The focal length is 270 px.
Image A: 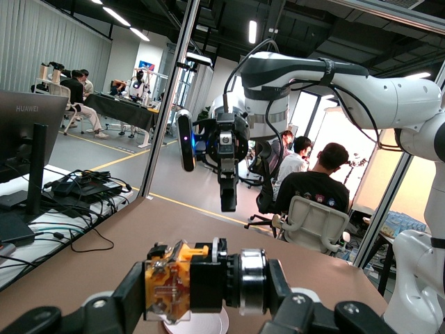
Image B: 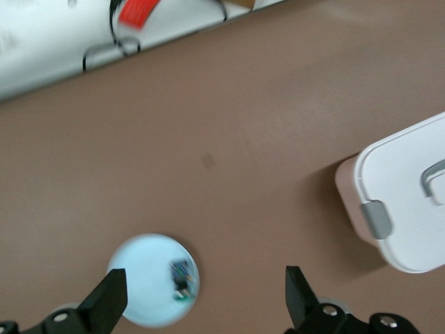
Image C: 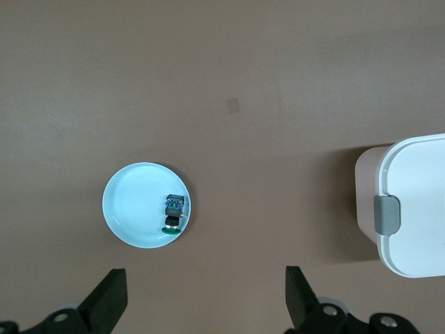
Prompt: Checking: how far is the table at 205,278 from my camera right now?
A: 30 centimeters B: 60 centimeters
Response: B

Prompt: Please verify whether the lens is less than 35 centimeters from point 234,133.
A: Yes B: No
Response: B

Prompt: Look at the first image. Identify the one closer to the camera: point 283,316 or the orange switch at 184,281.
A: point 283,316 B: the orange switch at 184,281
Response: A

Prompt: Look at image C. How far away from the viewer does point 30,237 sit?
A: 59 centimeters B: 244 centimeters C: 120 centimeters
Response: A

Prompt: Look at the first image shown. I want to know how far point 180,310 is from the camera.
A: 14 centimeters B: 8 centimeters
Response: A

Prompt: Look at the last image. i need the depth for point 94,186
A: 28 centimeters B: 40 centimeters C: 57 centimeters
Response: C

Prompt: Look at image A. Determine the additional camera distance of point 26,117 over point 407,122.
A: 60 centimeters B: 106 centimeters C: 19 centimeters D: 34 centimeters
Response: D

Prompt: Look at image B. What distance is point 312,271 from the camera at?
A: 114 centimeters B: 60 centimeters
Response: B

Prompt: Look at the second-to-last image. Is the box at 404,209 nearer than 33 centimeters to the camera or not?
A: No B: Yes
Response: A

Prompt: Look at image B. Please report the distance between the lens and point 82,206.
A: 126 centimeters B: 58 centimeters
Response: B

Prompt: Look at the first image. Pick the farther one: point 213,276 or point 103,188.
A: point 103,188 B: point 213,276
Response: A

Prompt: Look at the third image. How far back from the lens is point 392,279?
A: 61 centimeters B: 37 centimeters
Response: A

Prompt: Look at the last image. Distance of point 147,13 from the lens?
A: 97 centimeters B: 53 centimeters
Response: B

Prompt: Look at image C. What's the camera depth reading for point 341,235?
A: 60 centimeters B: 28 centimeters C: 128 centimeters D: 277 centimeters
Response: A

